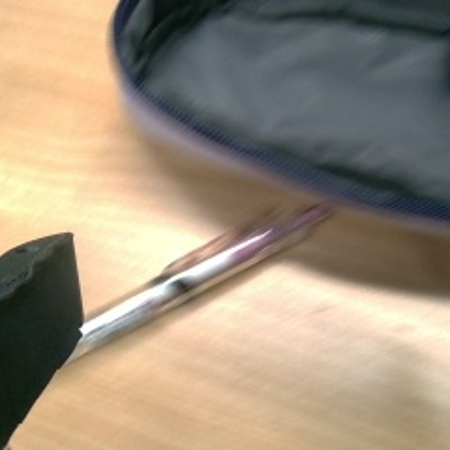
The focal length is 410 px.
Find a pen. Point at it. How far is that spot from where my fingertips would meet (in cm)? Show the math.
Where the fingertips would meet: at (278, 248), depth: about 11.2 cm
Pen: at (265, 237), depth: about 14.6 cm
Forward = object depth - fingertip depth = 14.6 - 11.2 = 3.4 cm
Right of the fingertips: about -0.2 cm
Down from the fingertips: about -0.2 cm
Total distance = sqrt(forward^2 + right^2 + down^2) = sqrt(3.4^2 + (-0.2)^2 + (-0.2)^2) = 3.4 cm
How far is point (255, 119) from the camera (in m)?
0.16
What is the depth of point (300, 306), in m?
0.14
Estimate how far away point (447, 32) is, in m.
0.17
